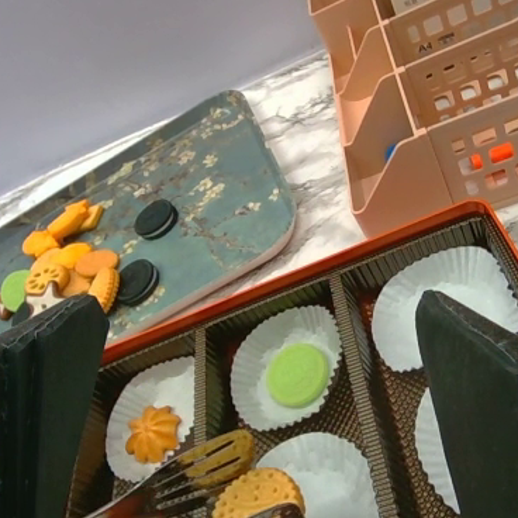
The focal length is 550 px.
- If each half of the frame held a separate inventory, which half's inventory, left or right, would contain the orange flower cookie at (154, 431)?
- Left.
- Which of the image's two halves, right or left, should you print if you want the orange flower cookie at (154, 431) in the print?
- Left.
